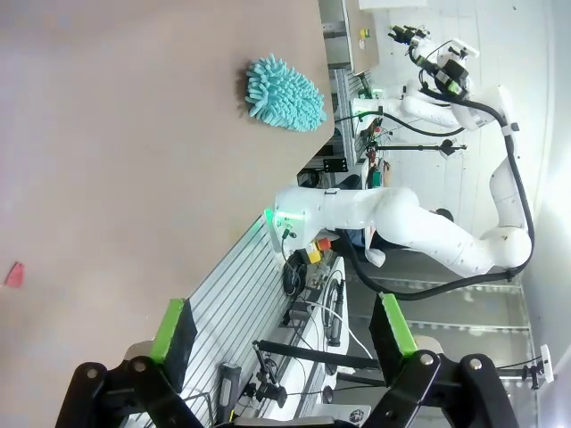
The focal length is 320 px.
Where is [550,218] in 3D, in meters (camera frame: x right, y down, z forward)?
(2.623, 0.002, 2.446)

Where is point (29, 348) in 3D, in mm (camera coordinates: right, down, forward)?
(-218, 110, 198)

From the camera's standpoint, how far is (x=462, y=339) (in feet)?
8.15

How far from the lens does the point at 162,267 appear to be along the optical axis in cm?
35.7

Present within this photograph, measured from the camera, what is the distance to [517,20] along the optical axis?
6.582ft

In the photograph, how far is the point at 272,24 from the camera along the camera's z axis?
0.55 m

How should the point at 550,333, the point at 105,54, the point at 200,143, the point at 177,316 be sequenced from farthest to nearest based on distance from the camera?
the point at 550,333 > the point at 200,143 > the point at 105,54 > the point at 177,316

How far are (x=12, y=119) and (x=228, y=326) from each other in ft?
2.18

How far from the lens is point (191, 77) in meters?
0.37

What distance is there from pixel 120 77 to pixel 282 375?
82.0cm

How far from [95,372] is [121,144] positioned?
0.26 m

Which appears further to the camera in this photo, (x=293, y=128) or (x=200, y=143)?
(x=293, y=128)

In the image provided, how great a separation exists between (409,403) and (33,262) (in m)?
0.28

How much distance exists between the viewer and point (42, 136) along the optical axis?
8.21 inches

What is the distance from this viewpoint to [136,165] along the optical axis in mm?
311

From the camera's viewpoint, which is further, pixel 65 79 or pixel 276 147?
pixel 276 147

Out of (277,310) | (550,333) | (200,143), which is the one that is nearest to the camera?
(200,143)

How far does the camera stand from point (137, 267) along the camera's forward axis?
321 mm

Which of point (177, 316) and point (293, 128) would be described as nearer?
point (177, 316)

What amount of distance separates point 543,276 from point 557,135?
4.604 feet

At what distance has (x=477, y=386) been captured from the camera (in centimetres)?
7.7

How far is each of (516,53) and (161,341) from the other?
11.172 ft

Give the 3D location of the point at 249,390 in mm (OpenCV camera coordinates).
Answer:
(-94, 451, 767)
